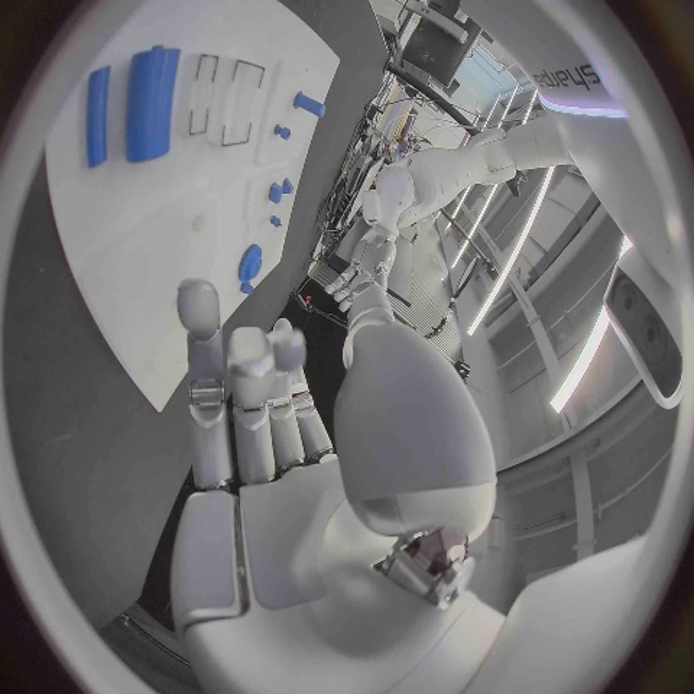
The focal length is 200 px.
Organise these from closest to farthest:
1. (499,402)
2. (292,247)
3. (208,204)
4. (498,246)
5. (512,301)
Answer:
(208,204) → (292,247) → (499,402) → (512,301) → (498,246)

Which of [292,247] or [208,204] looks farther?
[292,247]

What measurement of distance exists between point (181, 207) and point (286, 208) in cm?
27.4

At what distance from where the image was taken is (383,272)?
38.2 centimetres

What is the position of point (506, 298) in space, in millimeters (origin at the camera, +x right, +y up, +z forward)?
(2722, 627, 2488)

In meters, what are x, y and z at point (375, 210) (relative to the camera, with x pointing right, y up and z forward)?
(0.069, 0.219, 0.354)

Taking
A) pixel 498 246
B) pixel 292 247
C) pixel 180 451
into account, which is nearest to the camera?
pixel 180 451

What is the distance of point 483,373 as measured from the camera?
221.5 centimetres

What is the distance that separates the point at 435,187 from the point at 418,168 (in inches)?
1.99

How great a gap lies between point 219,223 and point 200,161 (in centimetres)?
8.1

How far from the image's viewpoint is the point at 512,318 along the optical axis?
7.821 ft

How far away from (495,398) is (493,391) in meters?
0.09

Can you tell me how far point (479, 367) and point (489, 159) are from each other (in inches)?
99.25

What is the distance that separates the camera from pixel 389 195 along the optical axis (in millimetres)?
343

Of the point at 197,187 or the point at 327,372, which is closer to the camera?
the point at 197,187

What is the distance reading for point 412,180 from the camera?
0.33m

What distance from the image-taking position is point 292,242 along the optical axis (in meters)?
0.55

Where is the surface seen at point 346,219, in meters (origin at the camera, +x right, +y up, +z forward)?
(0.024, 0.480, 0.847)

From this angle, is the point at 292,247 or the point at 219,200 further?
the point at 292,247

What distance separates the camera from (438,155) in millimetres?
324

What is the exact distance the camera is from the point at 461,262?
3584 millimetres

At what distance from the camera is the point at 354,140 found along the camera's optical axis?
0.51 m

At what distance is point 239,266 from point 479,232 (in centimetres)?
471.9
